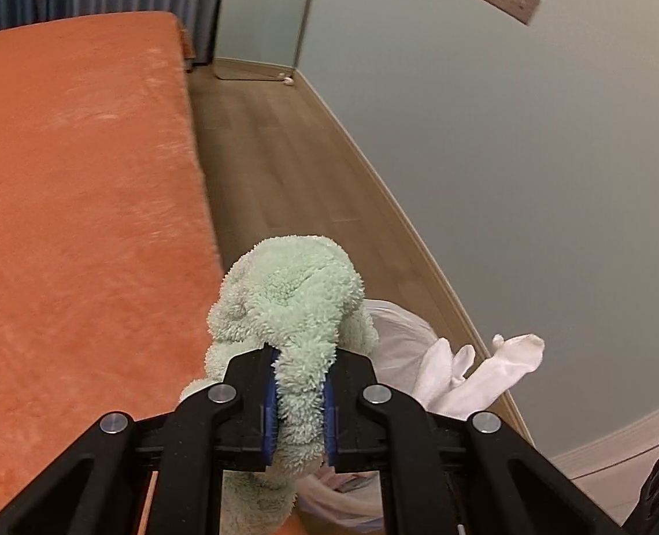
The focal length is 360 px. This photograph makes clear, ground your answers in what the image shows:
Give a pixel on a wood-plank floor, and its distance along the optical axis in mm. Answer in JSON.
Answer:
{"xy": [276, 158], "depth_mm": 1398}

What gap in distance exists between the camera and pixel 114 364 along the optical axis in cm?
32.3

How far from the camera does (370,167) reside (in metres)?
1.436

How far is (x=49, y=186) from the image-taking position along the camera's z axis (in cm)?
41.7

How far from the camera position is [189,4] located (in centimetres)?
132.9

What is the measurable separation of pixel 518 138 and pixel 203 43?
1636 millimetres

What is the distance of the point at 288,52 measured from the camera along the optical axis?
1.803m

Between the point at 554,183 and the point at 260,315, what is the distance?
912 millimetres

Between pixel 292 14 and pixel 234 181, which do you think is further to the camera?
pixel 292 14

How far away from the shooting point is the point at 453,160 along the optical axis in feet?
3.438

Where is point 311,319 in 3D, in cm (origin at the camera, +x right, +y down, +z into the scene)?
(-0.5, 1.5, 10.2)

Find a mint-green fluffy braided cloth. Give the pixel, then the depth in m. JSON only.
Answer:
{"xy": [293, 314], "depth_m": 0.103}

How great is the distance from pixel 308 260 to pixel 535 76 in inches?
37.33

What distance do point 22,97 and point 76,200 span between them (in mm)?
432

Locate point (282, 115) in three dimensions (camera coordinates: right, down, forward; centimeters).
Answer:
(-22.1, -74.3, 162.2)

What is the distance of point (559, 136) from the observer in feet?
2.331

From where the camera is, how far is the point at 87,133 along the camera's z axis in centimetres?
50.6

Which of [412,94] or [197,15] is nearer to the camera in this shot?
[412,94]

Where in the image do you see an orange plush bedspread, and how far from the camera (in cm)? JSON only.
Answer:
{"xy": [10, 216], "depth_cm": 36.4}

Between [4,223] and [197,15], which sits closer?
[4,223]
